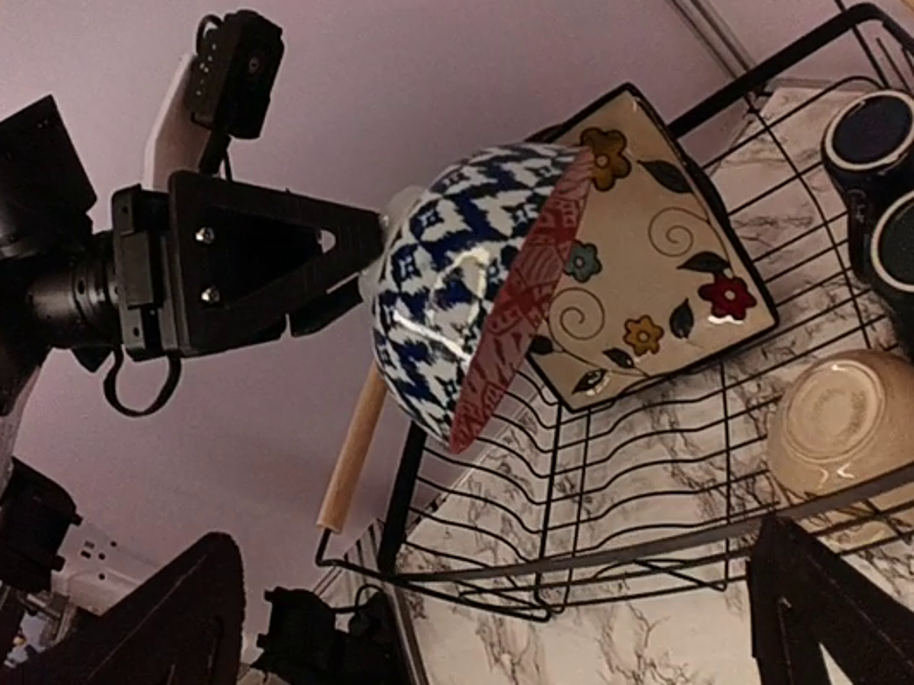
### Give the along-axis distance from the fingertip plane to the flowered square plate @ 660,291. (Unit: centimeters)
33.4 centimeters.

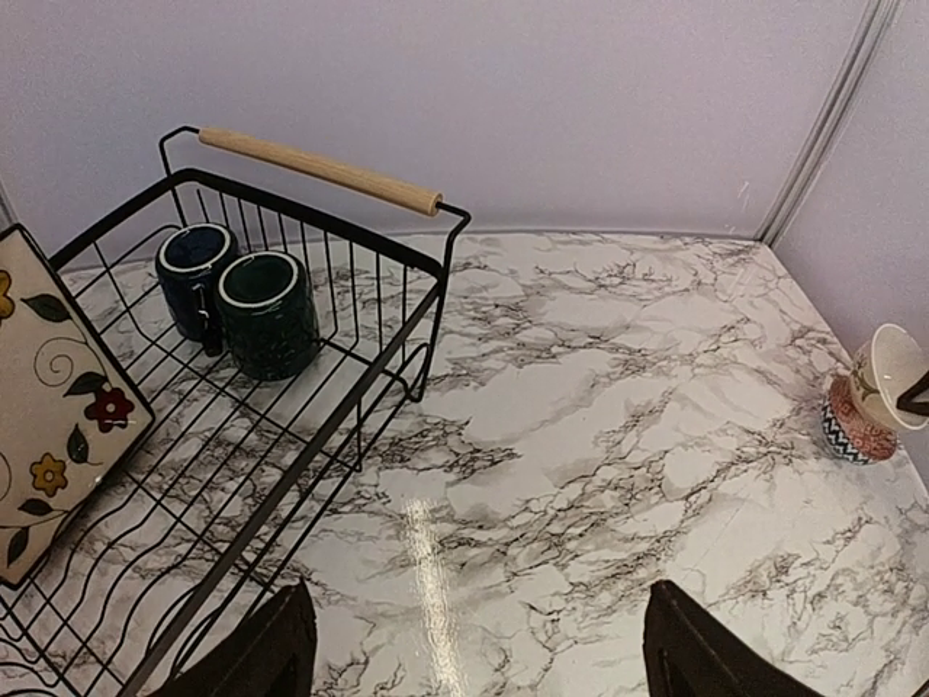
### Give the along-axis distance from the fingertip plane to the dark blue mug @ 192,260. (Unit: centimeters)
31.9 centimeters.

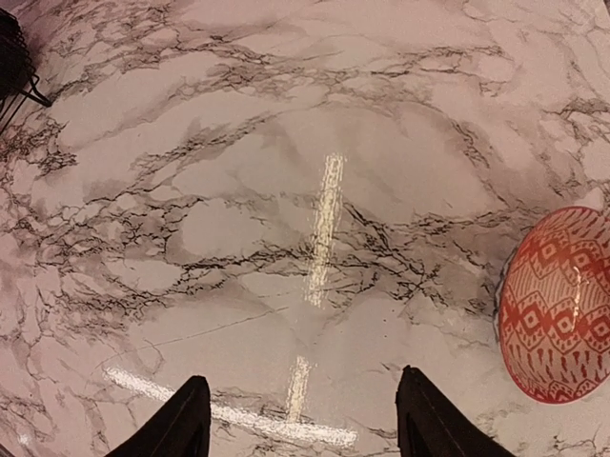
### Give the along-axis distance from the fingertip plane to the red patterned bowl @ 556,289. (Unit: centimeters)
2.3 centimeters.

